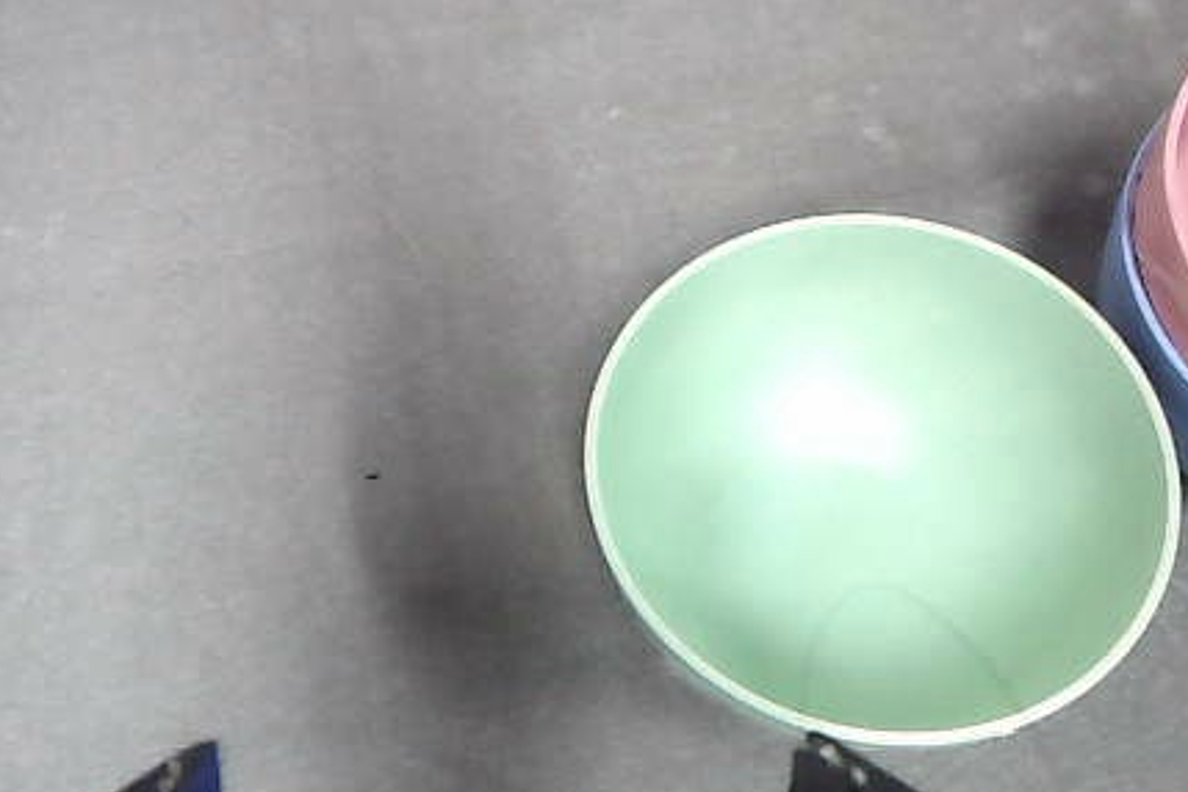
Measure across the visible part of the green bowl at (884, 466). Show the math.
Real size ≈ 14.6 cm
Opposite edges: (588, 479), (1178, 479)
Size in the image = 1178 − 588 = 590 px
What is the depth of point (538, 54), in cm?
48.1
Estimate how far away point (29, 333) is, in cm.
44.4
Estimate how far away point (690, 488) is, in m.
0.386
